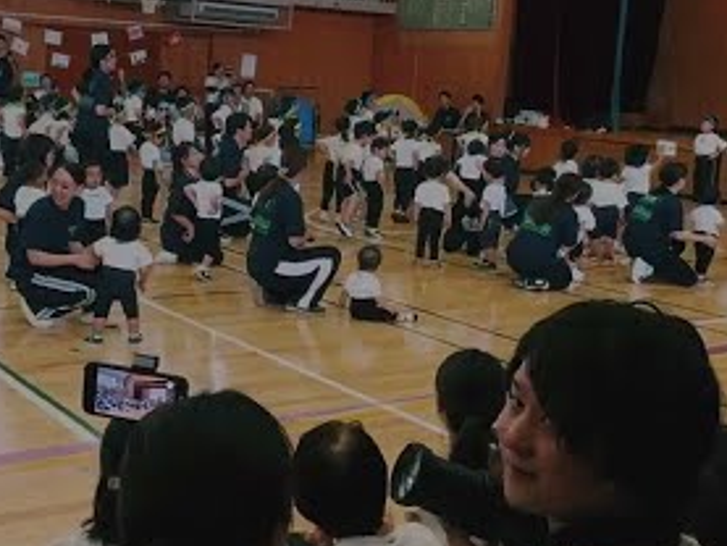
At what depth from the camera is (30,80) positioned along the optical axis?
15938 mm

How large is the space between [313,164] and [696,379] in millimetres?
15845

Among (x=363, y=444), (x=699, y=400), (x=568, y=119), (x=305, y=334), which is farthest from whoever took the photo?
(x=568, y=119)

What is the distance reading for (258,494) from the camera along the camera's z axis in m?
1.43

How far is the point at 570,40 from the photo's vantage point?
1747 centimetres

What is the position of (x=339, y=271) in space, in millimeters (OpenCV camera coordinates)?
(-186, -12, 8743)

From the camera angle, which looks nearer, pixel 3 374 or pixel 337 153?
pixel 3 374

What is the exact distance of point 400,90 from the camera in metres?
19.4

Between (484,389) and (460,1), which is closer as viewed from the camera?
(484,389)

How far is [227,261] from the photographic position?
8.81 meters

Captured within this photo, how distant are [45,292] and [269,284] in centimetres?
156

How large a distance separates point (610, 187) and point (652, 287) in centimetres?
139

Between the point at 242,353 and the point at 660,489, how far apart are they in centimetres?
500

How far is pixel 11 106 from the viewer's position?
483 inches

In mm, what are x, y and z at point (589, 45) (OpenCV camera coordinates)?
(3323, -3393, 17480)

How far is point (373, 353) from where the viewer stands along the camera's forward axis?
20.9ft

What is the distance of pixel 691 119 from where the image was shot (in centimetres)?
1812

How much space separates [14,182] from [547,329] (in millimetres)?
6243

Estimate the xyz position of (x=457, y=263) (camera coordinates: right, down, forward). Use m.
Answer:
(0.75, -0.08, 9.55)

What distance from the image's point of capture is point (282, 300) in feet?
24.1

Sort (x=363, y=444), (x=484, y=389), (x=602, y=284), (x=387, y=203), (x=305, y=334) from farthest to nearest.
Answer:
(x=387, y=203) > (x=602, y=284) > (x=305, y=334) > (x=484, y=389) > (x=363, y=444)

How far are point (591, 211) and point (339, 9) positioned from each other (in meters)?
10.5

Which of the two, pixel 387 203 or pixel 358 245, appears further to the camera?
pixel 387 203
